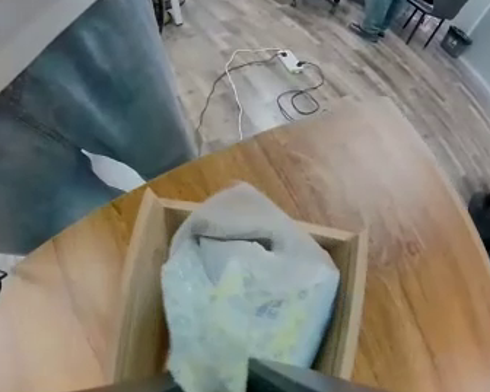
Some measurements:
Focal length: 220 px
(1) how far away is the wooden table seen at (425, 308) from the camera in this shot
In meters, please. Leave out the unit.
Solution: 0.158
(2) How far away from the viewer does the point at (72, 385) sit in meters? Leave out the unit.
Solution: 0.129
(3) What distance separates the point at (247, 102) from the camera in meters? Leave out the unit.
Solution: 1.276
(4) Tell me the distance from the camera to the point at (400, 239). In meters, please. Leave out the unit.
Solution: 0.187
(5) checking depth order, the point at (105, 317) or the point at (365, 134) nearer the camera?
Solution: point at (105, 317)
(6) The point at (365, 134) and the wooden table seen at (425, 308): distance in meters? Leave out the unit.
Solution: 0.193
